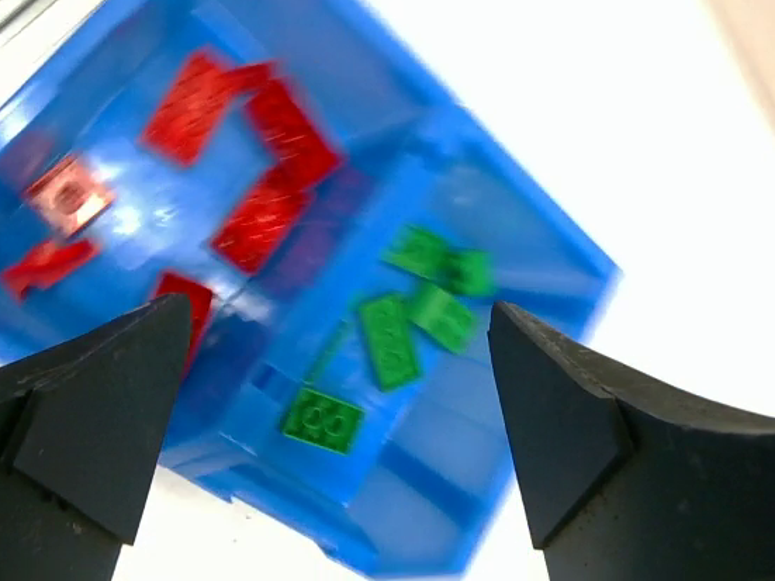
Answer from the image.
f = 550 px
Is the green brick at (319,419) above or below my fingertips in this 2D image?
below
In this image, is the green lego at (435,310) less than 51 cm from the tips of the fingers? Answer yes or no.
yes
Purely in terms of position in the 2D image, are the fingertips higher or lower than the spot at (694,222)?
lower
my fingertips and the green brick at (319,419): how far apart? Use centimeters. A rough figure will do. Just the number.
22
